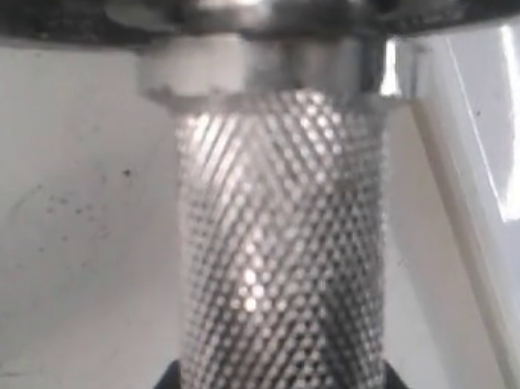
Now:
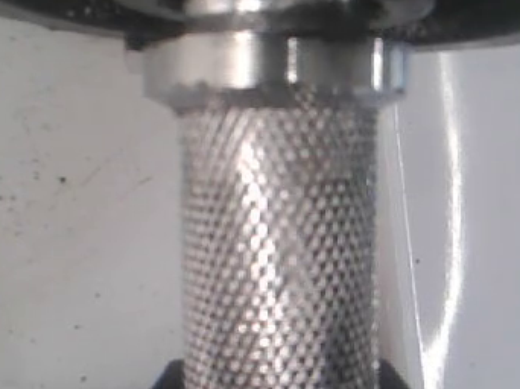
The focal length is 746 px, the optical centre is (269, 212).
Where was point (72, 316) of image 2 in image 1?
[175, 292]
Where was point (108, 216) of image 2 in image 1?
[179, 190]
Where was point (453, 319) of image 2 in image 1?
out of view
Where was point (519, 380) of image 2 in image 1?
out of view
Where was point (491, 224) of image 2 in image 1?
out of view
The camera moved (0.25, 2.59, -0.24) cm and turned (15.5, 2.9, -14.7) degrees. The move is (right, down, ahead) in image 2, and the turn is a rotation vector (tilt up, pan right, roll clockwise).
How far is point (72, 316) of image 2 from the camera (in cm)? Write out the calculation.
Match in image 1: (175, 292)
Lens distortion: small
Without the rotation = (175, 292) rotated by (-15.5, -2.9, 14.7) degrees = (84, 472)
Disparity in y = 472 - 316 = 156 px
Pixels from centre = 472 - 212 = 260 px
Depth = (focal length * move down - pixels from centre * move ahead) / disparity = (746 * 2.59 - 260 * (-0.24)) / 156 = (1932.14 - (-62.4)) / 156 = 1994.54 / 156 = 12.8 cm
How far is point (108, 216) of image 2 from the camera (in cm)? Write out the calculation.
Match in image 1: (179, 190)
Lens distortion: small
Without the rotation = (179, 190) rotated by (-15.5, -2.9, 14.7) degrees = (120, 365)
Disparity in y = 365 - 216 = 149 px
Pixels from centre = 365 - 212 = 153 px
Depth = (focal length * move down - pixels from centre * move ahead) / disparity = (746 * 2.59 - 153 * (-0.24)) / 149 = (1932.14 - (-36.72)) / 149 = 1968.86 / 149 = 13.2 cm
